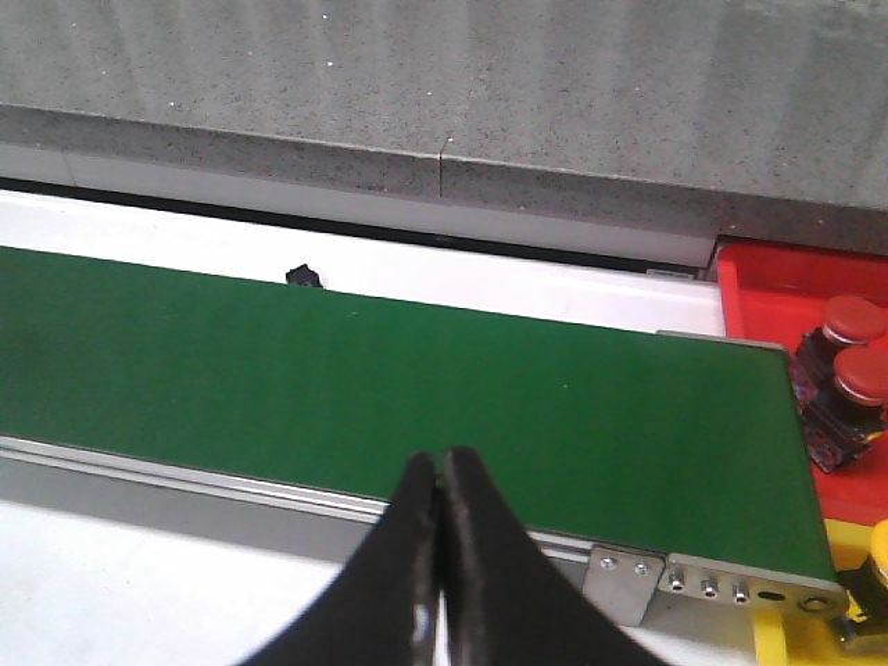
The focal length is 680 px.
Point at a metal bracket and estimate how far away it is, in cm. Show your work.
Position in the image: (620, 575)
Opposite edges: (586, 577), (654, 592)
Span in pixels = √((654 - 586)² + (592 - 577)²) = 70 px
True span ≈ 3.2 cm
Distance = focal length × true span / span in pixels = 680 × 3.2 / 70 = 31.1 cm
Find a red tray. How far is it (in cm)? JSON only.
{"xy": [774, 285], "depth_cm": 53.7}
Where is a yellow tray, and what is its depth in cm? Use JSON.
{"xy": [787, 641], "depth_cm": 34.4}
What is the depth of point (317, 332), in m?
0.416
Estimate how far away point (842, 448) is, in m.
0.410
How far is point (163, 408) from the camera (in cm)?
37.3
